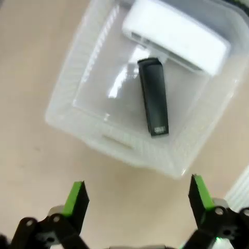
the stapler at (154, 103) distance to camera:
27.5 centimetres.
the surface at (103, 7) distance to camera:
21.8 centimetres.
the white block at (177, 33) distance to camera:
20.7 centimetres.
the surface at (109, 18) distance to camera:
26.4 centimetres.
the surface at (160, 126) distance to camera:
28.7 centimetres.
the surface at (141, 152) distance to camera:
27.6 centimetres.
